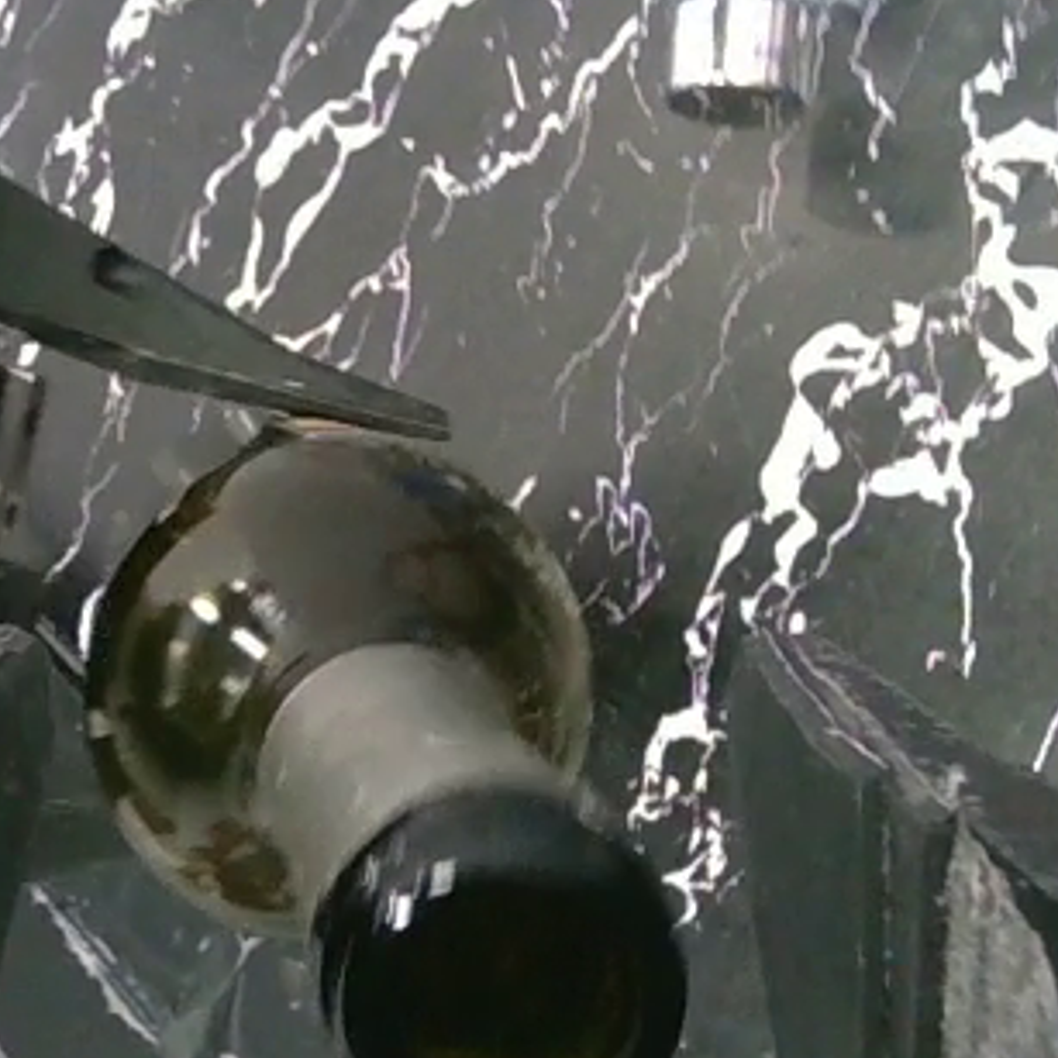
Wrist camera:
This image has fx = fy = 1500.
If this image were projected onto a thin translucent screen, which side of the dark bottle at column 342, row 642 would the silver cap at column 746, row 36 seem to be on, left or right, to someone standing behind the screen? Answer: left
Is it correct to say that the silver cap at column 746, row 36 sits nearer to the camera than the dark bottle at column 342, row 642? Answer: no
Which of the dark bottle at column 342, row 642 or the silver cap at column 746, row 36 could be slid right, as the camera sees it, without getting any closer to the other? Answer: the silver cap
If the photo were flipped upside down, which of the dark bottle at column 342, row 642 or the silver cap at column 746, row 36 would end up nearer the bottom edge? Answer: the silver cap
If a torch held at the camera lights two identical objects, which ends up lit more strongly, the silver cap at column 746, row 36 or the dark bottle at column 342, row 642? Answer: the dark bottle
